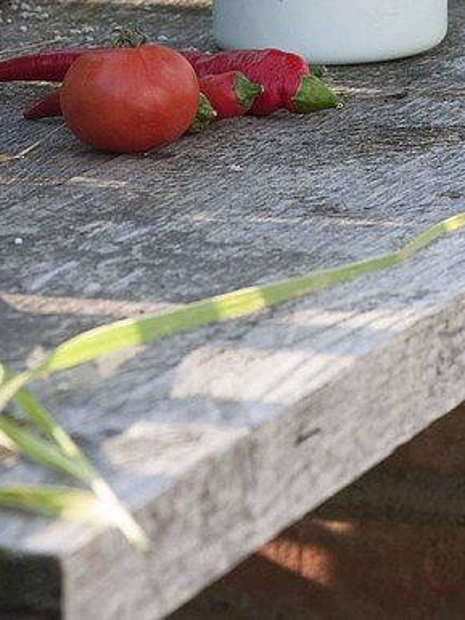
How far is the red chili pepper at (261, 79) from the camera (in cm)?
246.3
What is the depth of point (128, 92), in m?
2.393
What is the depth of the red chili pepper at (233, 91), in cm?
244.4
